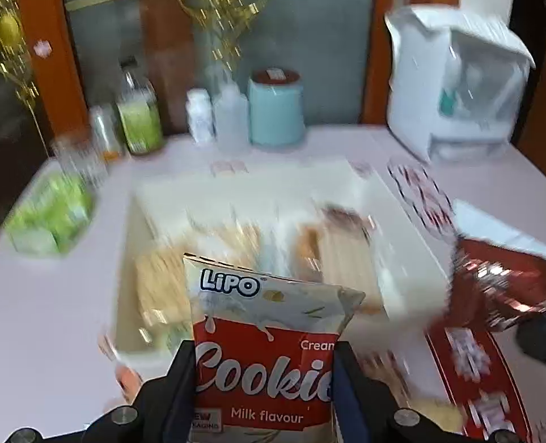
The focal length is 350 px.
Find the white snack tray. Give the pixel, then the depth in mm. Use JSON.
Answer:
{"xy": [393, 242], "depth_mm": 399}

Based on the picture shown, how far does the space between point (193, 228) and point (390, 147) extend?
430 millimetres

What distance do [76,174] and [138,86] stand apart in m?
0.190

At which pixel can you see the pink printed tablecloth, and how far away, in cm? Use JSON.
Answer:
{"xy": [36, 332], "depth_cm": 34.3}

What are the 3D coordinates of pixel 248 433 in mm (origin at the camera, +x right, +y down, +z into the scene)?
(-7, 66, 95)

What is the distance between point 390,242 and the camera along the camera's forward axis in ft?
1.327

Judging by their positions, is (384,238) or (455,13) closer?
(384,238)

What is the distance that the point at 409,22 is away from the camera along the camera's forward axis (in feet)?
1.688

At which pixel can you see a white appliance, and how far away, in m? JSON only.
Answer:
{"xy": [456, 89], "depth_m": 0.544}

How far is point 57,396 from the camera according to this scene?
285 millimetres

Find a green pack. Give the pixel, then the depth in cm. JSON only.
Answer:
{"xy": [47, 219], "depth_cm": 43.9}

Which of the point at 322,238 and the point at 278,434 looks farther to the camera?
the point at 322,238

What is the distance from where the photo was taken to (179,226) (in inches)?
18.08

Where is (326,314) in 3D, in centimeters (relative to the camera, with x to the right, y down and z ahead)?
(1.8, 3.1, 11.3)

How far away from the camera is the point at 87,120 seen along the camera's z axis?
63.2 centimetres

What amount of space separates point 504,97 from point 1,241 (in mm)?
960

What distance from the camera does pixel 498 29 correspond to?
1.556 ft

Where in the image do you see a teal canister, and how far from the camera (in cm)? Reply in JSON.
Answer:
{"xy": [277, 109], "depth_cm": 58.9}

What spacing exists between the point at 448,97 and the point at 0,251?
82.1cm

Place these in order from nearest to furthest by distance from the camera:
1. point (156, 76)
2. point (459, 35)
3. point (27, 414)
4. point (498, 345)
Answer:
1. point (27, 414)
2. point (498, 345)
3. point (459, 35)
4. point (156, 76)

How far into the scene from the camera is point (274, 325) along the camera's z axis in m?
0.108

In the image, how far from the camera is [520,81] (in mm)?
523
